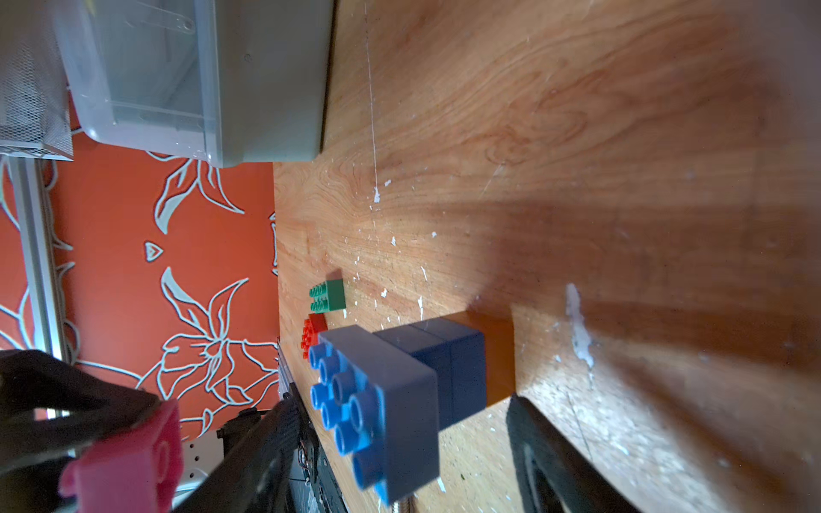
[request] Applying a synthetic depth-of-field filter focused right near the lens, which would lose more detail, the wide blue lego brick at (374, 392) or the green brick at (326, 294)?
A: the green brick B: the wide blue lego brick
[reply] A
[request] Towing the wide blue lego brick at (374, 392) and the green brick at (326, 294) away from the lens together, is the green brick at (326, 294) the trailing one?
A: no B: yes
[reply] A
